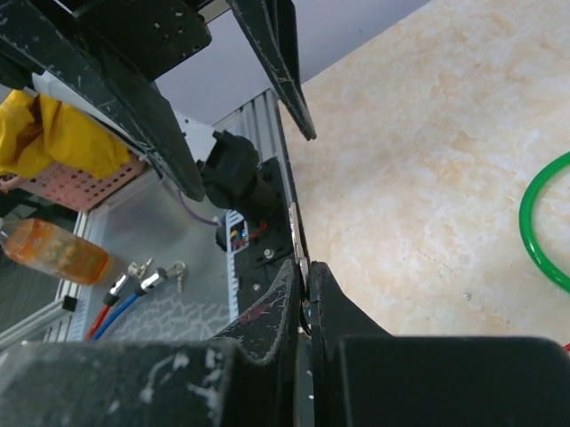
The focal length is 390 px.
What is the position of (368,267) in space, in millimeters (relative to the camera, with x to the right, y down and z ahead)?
(101, 65, 460)

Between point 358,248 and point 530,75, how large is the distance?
31.0 cm

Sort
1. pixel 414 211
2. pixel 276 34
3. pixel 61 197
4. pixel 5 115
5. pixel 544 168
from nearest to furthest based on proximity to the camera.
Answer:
pixel 276 34 < pixel 544 168 < pixel 414 211 < pixel 5 115 < pixel 61 197

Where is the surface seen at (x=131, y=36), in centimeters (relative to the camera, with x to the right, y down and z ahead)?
(-7.1, -8.3, 18.6)

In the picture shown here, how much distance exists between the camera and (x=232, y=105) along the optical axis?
822 mm

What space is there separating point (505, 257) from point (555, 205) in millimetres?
74

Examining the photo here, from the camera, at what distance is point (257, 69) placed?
2.528 ft

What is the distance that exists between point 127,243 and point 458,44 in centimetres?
70.5

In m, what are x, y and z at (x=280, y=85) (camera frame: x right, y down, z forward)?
(-0.002, -0.051, 0.155)

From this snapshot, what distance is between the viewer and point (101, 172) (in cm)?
84.4

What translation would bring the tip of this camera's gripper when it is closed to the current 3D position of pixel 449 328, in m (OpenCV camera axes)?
(0.155, 0.094, 0.222)

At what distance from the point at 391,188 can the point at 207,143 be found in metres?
0.243

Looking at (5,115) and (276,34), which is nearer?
(276,34)

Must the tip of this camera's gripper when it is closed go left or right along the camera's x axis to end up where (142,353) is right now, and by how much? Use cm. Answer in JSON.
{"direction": "left", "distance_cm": 2.2}

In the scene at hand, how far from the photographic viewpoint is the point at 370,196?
0.511m

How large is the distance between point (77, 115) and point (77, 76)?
708 millimetres

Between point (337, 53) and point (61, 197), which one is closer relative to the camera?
point (337, 53)

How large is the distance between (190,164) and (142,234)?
64.9 cm

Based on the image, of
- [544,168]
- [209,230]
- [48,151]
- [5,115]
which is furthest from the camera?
[48,151]

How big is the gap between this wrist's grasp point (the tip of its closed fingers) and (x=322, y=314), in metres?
0.058

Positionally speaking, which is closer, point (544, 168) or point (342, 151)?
point (544, 168)

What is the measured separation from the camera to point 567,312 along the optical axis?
0.317 meters

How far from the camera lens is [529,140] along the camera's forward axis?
417mm

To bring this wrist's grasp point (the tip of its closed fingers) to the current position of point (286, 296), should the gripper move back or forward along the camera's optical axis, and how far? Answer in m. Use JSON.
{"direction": "back", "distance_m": 0.044}

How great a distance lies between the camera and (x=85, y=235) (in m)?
0.931

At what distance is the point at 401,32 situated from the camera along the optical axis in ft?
2.132

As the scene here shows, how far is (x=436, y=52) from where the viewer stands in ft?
1.887
